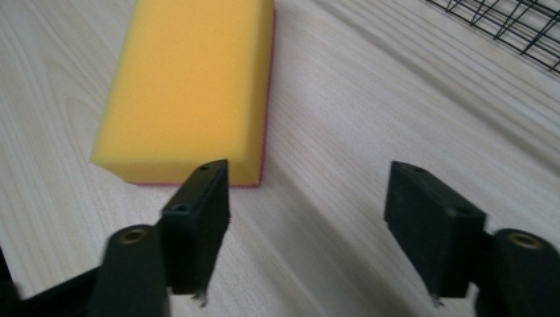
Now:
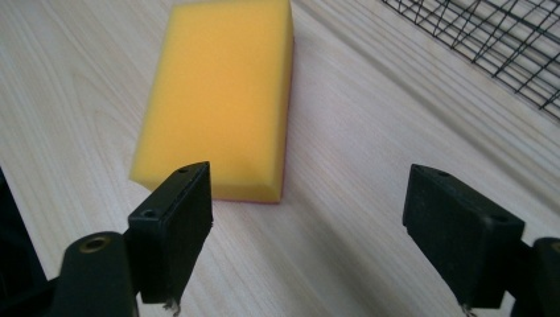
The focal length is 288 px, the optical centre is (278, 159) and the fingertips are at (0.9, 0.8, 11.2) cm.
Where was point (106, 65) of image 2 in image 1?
[80, 51]
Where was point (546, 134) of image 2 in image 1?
[557, 98]
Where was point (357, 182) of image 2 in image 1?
[345, 161]
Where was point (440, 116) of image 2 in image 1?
[436, 85]
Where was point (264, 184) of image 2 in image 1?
[241, 167]
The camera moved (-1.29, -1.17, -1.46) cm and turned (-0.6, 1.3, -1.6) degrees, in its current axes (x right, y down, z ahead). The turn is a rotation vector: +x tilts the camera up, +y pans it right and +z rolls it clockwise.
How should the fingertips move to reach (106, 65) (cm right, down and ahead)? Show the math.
In image 1: (80, 51)
Lens distortion: small
Without the rotation = (80, 51) rotated by (0.6, -1.3, 1.6) degrees = (73, 40)
Parallax in x = 73 − 106 = -33 px
Pixels from centre = 73 − 278 = -205 px
Depth = (focal length × move right − pixels from centre × move ahead) / parallax = (288 × (-1.29) − (-205) × (-1.46)) / (-33) = (-371.52 − 299.3) / (-33) = -670.82 / (-33) = 20.3 cm
Right of the camera ≈ -12.3 cm
Down from the camera ≈ -6.7 cm
From the fingertips = (right, down, depth) − fingertips = (-12.3, -6.7, 20.3) − (0.9, 0.8, 11.2) = (-13.2, -7.5, 9.1) cm
Is that point where the fingertips would close? no
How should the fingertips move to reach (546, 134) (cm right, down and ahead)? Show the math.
In image 1: (557, 98)
Lens distortion: small
Without the rotation = (557, 98) rotated by (0.6, -1.3, 1.6) degrees = (547, 104)
Parallax in y = 104 − 134 = -30 px
Pixels from centre = 104 − 159 = -55 px
Depth = (focal length × move down − pixels from centre × move ahead) / parallax = (288 × (-1.17) − (-55) × (-1.46)) / (-30) = (-336.96 − 80.3) / (-30) = -417.26 / (-30) = 13.9 cm
Right of the camera ≈ 13.1 cm
Down from the camera ≈ -1.2 cm
From the fingertips = (right, down, depth) − fingertips = (13.1, -1.2, 13.9) − (0.9, 0.8, 11.2) = (12.2, -2.0, 2.7) cm
Is that point where the fingertips would close? no
